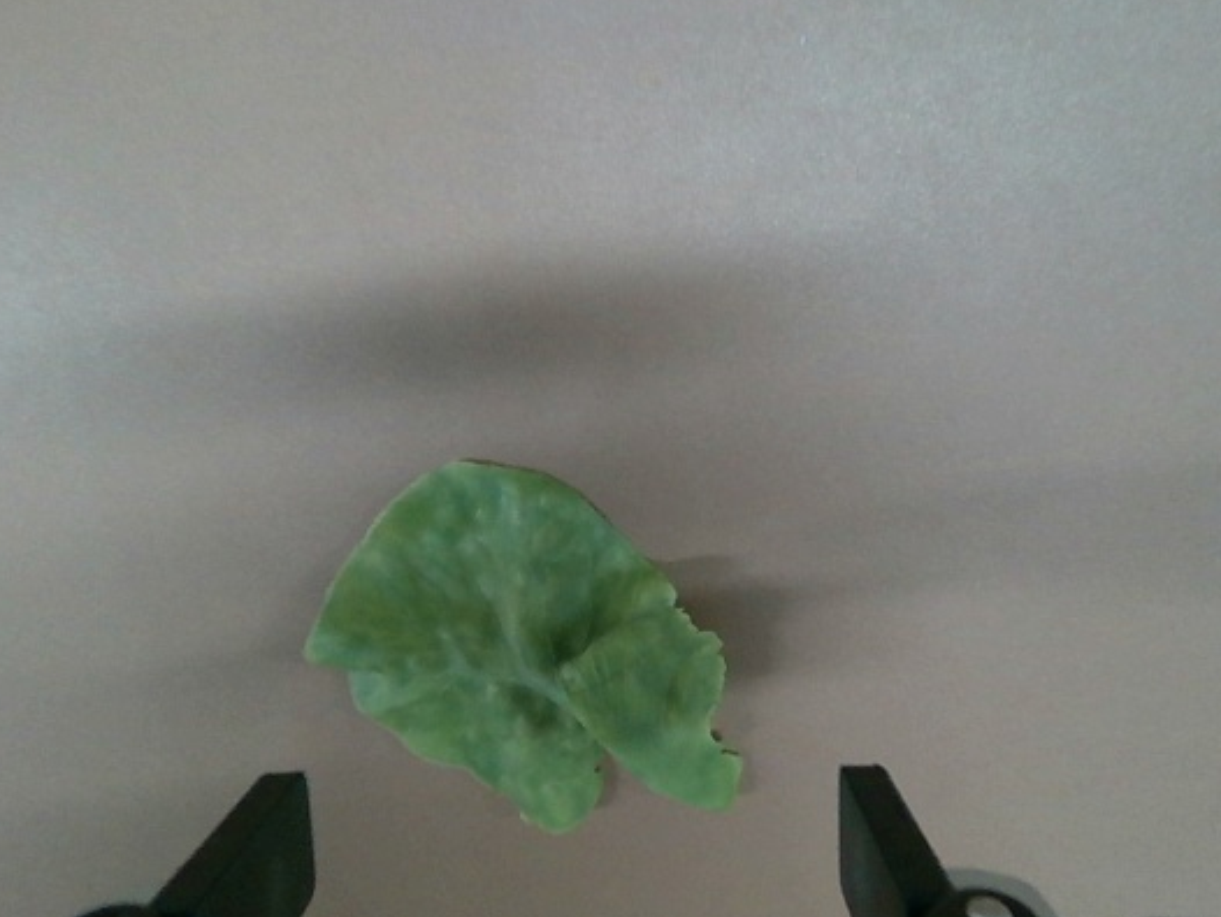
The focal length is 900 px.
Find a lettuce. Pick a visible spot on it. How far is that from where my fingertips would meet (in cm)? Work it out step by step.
Where the fingertips would meet: pixel (578, 781), depth ≈ 16.4 cm
Lettuce: pixel (528, 644), depth ≈ 25.4 cm
Ahead = object depth − fingertip depth = 25.4 − 16.4 = 9.0 cm
Right of the fingertips ≈ -2.0 cm
Down from the fingertips ≈ -0.6 cm
Distance = √(ahead² + right² + down²) = √(9.0² + (-2.0)² + (-0.6)²) = 9.2 cm
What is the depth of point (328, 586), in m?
0.269
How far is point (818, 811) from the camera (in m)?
0.275
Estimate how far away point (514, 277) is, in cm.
24.2
